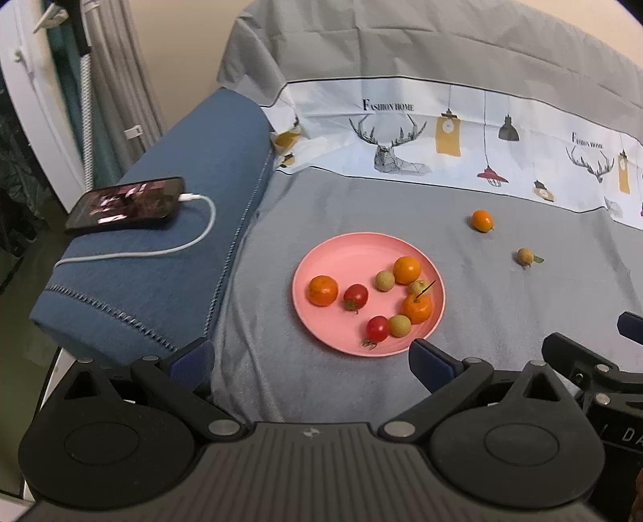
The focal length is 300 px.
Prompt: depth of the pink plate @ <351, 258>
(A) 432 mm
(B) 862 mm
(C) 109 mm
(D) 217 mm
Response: (A)

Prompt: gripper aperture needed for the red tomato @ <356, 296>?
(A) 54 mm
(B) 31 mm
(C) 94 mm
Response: (B)

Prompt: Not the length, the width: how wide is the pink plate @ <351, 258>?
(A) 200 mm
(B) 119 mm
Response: (A)

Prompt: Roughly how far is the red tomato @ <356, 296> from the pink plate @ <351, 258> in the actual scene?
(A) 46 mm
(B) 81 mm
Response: (B)

